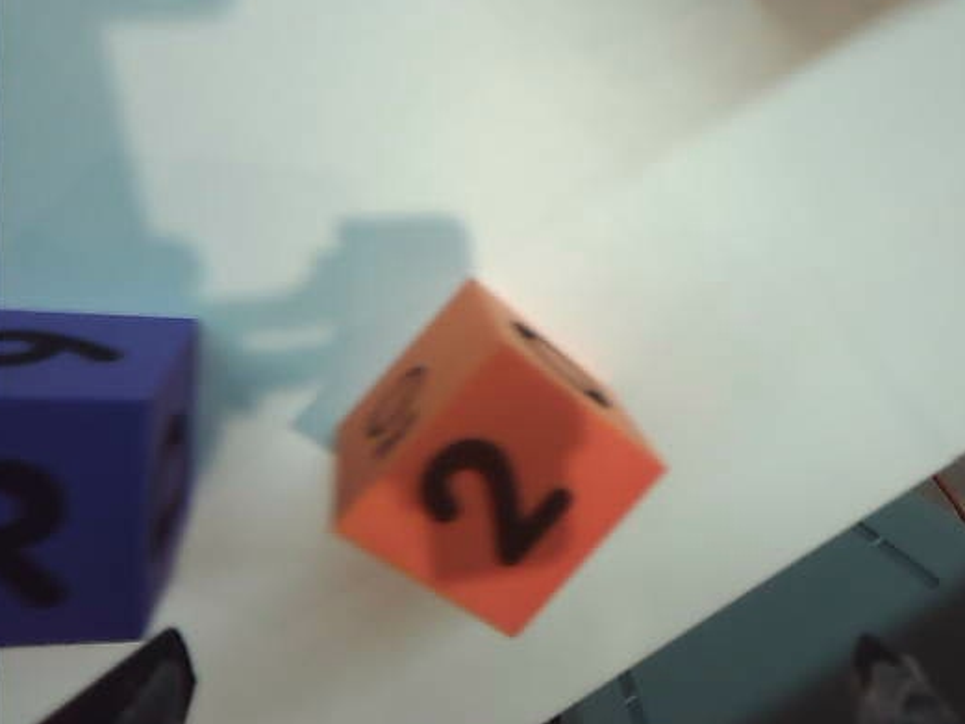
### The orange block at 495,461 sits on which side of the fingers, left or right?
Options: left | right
left

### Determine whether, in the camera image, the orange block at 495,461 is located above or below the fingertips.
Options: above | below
above

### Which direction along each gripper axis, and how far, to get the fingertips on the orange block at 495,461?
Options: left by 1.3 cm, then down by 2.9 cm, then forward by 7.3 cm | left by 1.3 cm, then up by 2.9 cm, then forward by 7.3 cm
left by 1.3 cm, then down by 2.9 cm, then forward by 7.3 cm

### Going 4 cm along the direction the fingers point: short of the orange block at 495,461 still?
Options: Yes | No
Yes

